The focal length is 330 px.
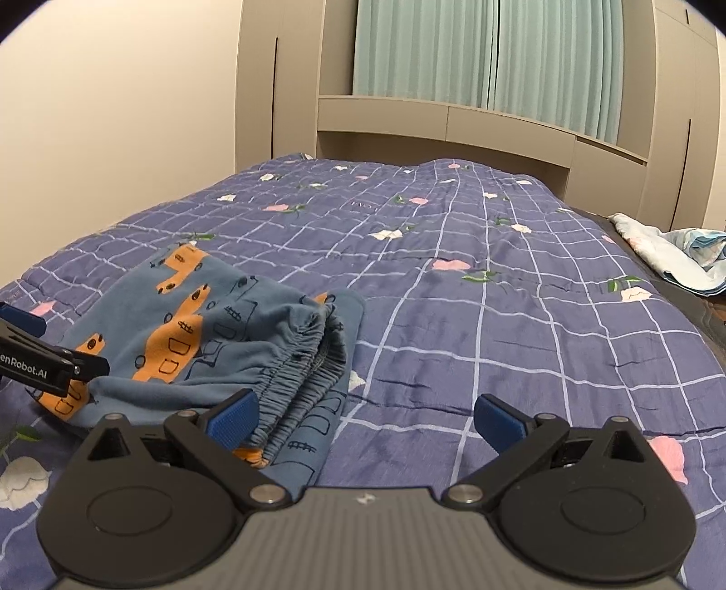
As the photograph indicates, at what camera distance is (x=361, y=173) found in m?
0.975

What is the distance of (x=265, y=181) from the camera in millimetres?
826

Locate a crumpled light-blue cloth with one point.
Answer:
(676, 253)

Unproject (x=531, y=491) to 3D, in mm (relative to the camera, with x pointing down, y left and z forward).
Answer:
(34, -32, 53)

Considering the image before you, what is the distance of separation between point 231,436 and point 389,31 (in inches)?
95.06

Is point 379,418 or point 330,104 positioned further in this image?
point 330,104

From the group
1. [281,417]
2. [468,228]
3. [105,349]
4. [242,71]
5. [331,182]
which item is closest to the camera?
[281,417]

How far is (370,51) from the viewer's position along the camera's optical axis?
5.602 feet

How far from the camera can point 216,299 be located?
21.7 centimetres

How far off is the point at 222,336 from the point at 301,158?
1.285 meters

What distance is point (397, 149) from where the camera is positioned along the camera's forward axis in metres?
1.718

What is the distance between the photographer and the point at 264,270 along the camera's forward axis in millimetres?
358

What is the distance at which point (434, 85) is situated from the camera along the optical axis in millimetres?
1743

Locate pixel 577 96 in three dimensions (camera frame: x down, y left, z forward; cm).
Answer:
(-136.9, -131.7, 147.6)

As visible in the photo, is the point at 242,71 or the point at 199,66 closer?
the point at 199,66

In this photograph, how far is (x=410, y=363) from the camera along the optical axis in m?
0.215

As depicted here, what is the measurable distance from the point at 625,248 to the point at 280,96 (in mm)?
1825

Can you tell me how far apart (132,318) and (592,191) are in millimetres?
1920
